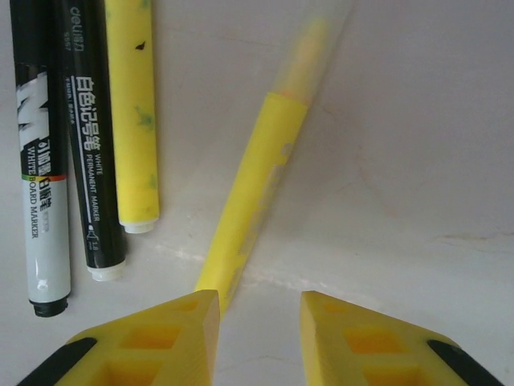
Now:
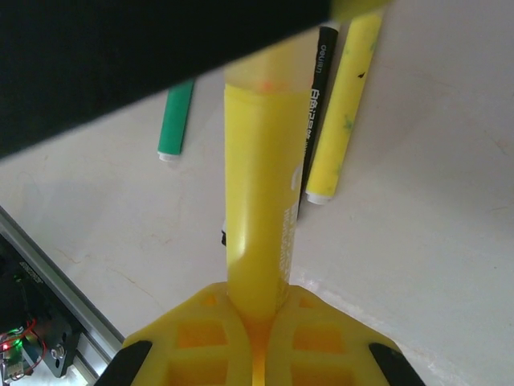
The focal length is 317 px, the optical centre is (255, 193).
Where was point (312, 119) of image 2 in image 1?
[94, 121]
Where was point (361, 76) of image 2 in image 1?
[140, 48]
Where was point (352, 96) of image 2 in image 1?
[138, 78]
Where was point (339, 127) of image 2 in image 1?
[132, 125]
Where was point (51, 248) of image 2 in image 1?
out of view
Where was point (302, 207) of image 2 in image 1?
[128, 237]
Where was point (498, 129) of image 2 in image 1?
[321, 90]
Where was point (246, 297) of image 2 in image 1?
moved
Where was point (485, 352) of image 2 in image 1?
hidden
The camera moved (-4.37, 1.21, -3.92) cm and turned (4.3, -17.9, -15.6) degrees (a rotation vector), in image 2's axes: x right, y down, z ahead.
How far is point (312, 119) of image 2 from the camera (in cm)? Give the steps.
Same point in image 1: (94, 121)
Lens distortion: small
Without the rotation = (94, 121) rotated by (-4.3, 17.9, 15.6) degrees = (224, 127)
Parallax in x = 224 - 312 = -88 px
Pixels from centre = 224 - 255 = -31 px
Depth = (focal length × move right - pixels from centre × move ahead) / parallax = (317 × (-4.37) - (-31) × (-3.92)) / (-88) = (-1385.29 - 121.52) / (-88) = -1506.81 / (-88) = 17.1 cm
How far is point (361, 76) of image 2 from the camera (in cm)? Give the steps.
Same point in image 1: (140, 48)
Lens distortion: small
Without the rotation = (140, 48) rotated by (-4.3, 17.9, 15.6) degrees = (281, 70)
Parallax in x = 281 - 361 = -80 px
Pixels from centre = 281 - 255 = 26 px
Depth = (focal length × move right - pixels from centre × move ahead) / parallax = (317 × (-4.37) - 26 × (-3.92)) / (-80) = (-1385.29 - (-101.92)) / (-80) = -1283.37 / (-80) = 16.0 cm
